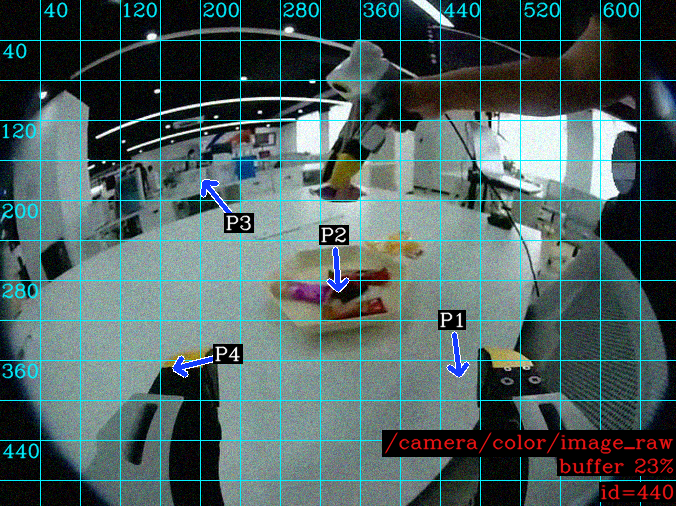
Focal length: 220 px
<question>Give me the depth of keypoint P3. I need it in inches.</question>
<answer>About 75.2 inches.</answer>
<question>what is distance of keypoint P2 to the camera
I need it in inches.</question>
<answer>It's roughly 12.8 inches from the lens.</answer>
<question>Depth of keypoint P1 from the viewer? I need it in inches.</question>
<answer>It's roughly 7.8 inches from the lens.</answer>
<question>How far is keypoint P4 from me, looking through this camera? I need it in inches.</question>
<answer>2.7 inches.</answer>
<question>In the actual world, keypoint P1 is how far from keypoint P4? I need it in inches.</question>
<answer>It comes to 10.0 inches.</answer>
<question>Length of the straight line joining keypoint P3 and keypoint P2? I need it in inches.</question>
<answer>Straight line: 91.2 inches.</answer>
